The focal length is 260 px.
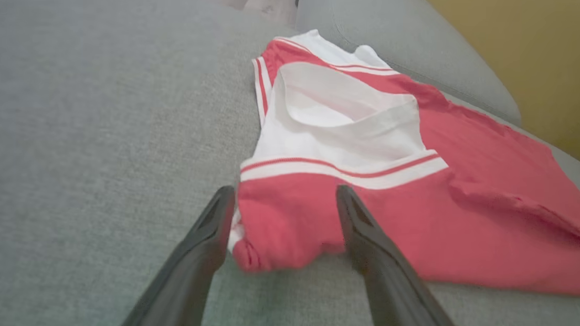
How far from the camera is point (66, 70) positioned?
15.9 cm

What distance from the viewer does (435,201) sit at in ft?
0.618

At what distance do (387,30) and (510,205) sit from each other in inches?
19.33

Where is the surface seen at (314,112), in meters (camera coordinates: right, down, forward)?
(0.018, -0.039, 0.199)

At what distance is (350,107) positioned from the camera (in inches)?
8.21

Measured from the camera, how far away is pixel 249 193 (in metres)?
0.131

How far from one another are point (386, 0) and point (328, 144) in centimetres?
73.6

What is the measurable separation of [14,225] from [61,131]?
2.14 inches

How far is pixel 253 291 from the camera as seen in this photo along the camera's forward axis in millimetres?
119

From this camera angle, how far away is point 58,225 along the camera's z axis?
4.21 inches

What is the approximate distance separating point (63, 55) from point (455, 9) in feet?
4.584

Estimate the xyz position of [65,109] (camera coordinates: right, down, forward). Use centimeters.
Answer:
(-12.9, -3.1, 14.2)

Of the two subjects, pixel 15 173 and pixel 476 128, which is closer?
pixel 15 173

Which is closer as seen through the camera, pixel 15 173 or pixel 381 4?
pixel 15 173

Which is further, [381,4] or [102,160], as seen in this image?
[381,4]

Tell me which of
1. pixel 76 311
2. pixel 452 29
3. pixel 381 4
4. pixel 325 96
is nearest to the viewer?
pixel 76 311

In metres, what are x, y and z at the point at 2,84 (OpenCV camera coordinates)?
(-0.168, -0.046, 0.139)

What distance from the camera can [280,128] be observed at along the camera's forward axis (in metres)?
0.180

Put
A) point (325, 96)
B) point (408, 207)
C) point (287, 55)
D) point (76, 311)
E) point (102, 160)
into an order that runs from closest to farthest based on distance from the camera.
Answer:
point (76, 311) → point (102, 160) → point (408, 207) → point (325, 96) → point (287, 55)

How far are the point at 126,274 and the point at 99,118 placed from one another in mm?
94

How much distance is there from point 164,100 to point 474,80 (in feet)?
2.211

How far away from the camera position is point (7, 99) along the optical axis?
0.438 feet

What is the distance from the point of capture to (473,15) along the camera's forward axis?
984 millimetres
